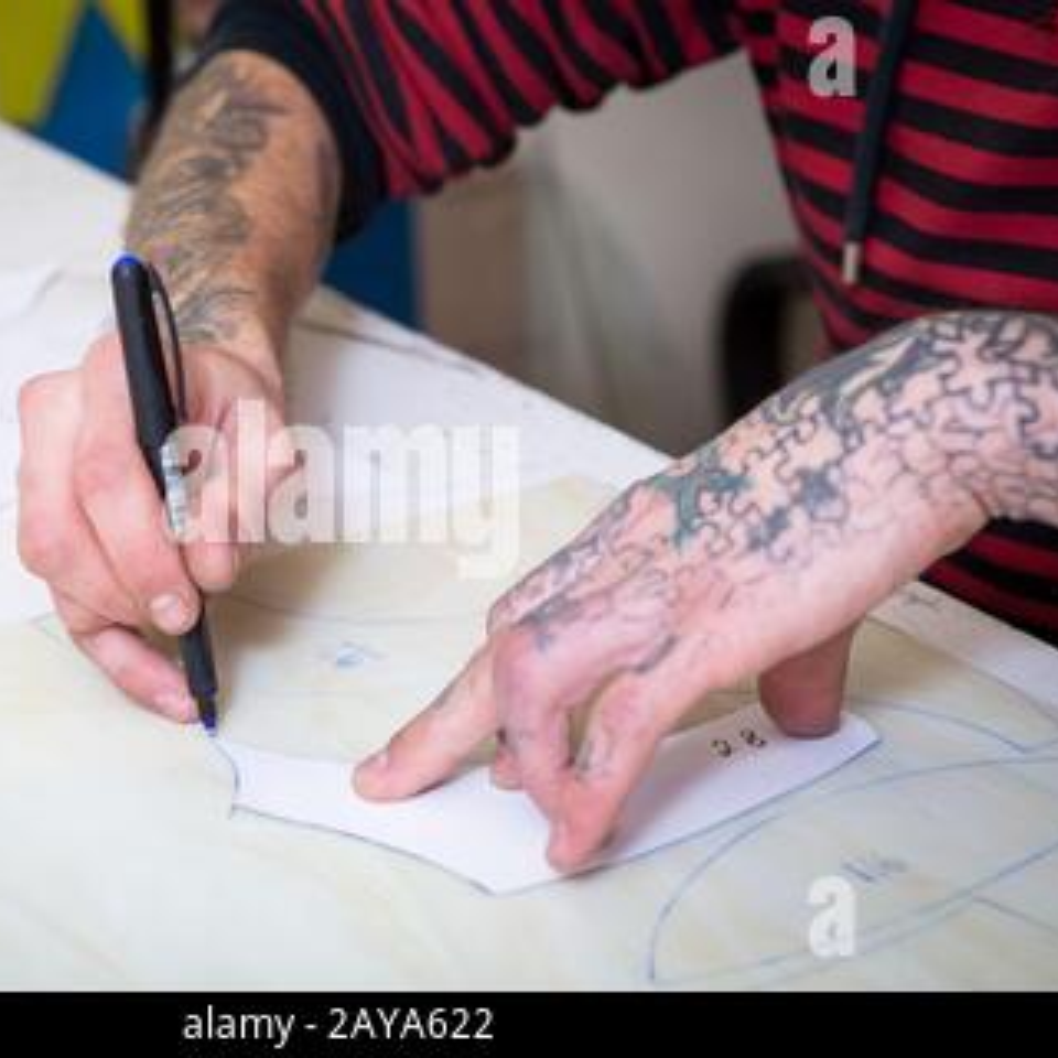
Tell which of the paper template located at (517, 824) and the black pen on table located at (160, 441) is physically bigger.
[1] the black pen on table
[2] the paper template
=> [2]
What is the Euclidean distance between the black pen on table located at (160, 441) and the paper template located at (517, 824)?
[1] 231 mm
[2] 63 mm
[3] 150 mm
[4] 97 mm
=> [3]
Would the black pen on table located at (160, 441) go between two walls 20 mm apart?
[1] No
[2] Yes
=> [2]
